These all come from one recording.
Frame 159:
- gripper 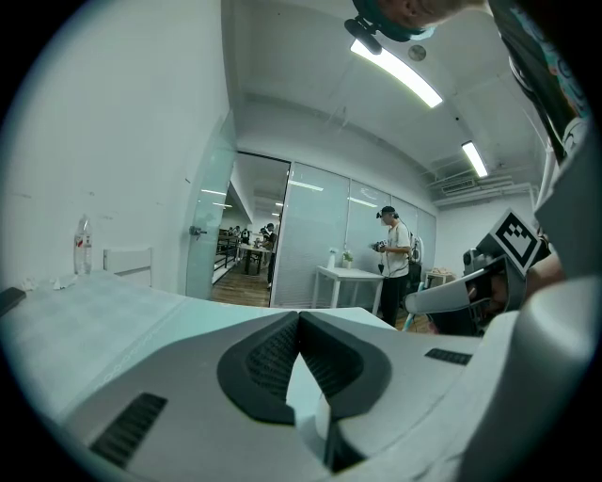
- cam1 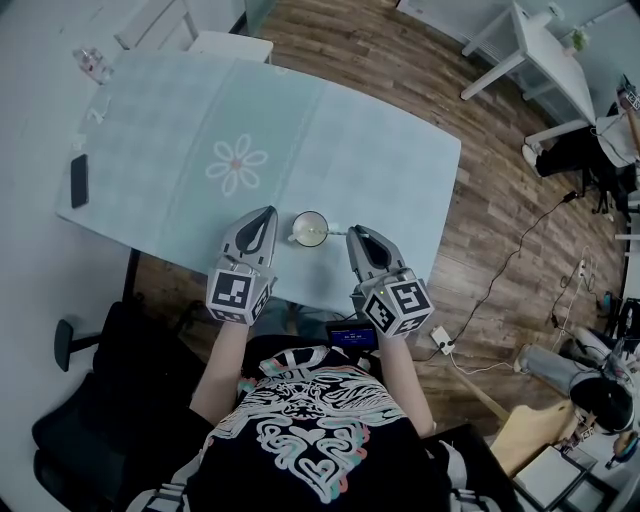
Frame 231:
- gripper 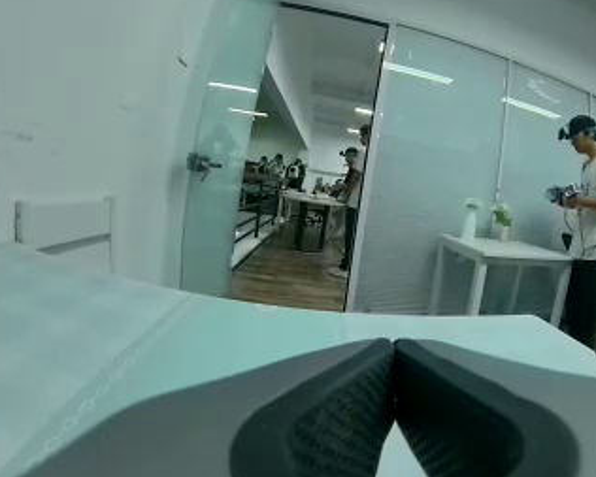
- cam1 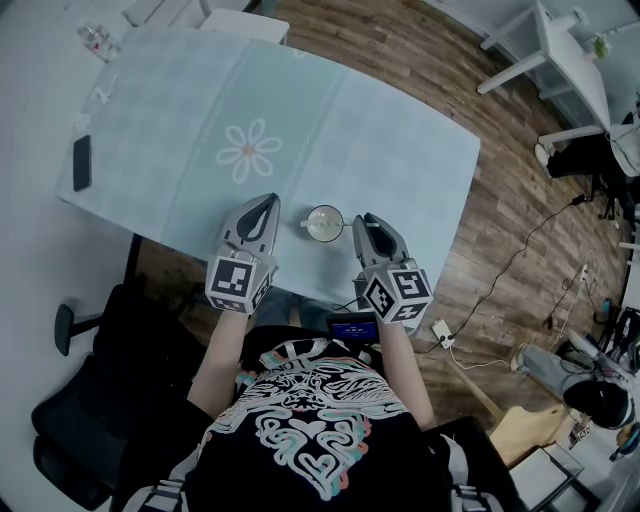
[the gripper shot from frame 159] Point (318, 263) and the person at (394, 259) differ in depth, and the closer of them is the person at (394, 259).
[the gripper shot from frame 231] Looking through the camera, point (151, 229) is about 1.19 m away.
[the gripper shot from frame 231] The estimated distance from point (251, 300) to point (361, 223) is 1.10 m.
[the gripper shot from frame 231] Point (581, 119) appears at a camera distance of 1.11 m.
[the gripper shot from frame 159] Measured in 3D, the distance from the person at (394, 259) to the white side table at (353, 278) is 0.64 m.
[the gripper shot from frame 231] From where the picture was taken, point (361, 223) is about 2.03 m away.
